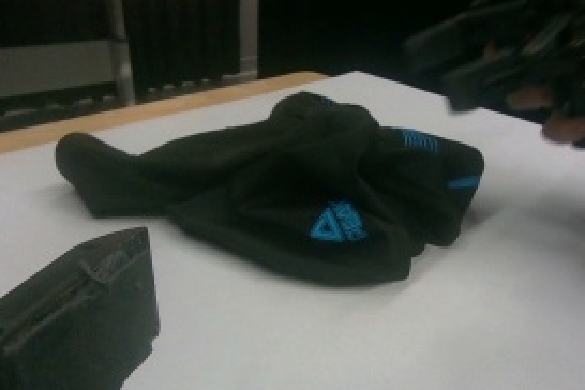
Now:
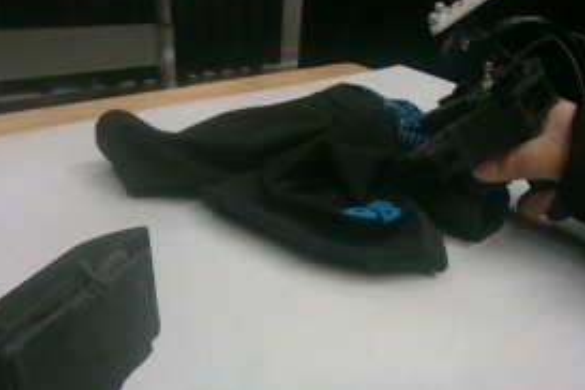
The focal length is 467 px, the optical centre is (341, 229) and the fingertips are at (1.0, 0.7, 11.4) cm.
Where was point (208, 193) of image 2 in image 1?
[174, 213]
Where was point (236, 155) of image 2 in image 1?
[199, 171]
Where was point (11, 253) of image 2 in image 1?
out of view
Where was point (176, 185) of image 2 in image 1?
[141, 205]
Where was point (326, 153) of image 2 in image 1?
[291, 164]
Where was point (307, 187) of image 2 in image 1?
[274, 202]
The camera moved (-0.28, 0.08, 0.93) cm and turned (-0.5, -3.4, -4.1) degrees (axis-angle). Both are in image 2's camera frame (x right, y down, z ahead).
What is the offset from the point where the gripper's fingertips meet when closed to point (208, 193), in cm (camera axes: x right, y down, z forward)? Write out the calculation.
Same point in image 1: (174, 213)
Lens distortion: small
Corrected for the turn = (174, 213) rotated by (0.5, 3.4, 4.1) degrees = (206, 199)
Parallax in y = 199 - 193 = 6 px, too small to triangulate
Depth ≈ 31.2 cm
Right of the camera = (x - centre x) * depth / focal length = (208 - 341) * 31.2 / 467 = -8.9 cm
Down from the camera = (y - centre y) * depth / focal length = (193 - 229) * 31.2 / 467 = -2.4 cm
Offset = (right, down, depth) - fingertips = (-8.9, -2.4, 31.2) - (1.0, 0.7, 11.4) = (-9.9, -3.1, 19.8) cm
Between the fingers? no
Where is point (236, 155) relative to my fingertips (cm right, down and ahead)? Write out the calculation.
Same point in image 1: (199, 171)
Lens distortion: small
Corrected for the turn = (199, 171) rotated by (0.5, 3.4, 4.1) degrees = (233, 159)
Parallax in y = 159 - 155 = 4 px, too small to triangulate
Depth ≈ 33.2 cm
Right of the camera = (x - centre x) * depth / focal length = (236 - 341) * 33.2 / 467 = -7.5 cm
Down from the camera = (y - centre y) * depth / focal length = (155 - 229) * 33.2 / 467 = -5.3 cm
Offset = (right, down, depth) - fingertips = (-7.5, -5.3, 33.2) - (1.0, 0.7, 11.4) = (-8.5, -6.0, 21.8) cm
Between the fingers? no
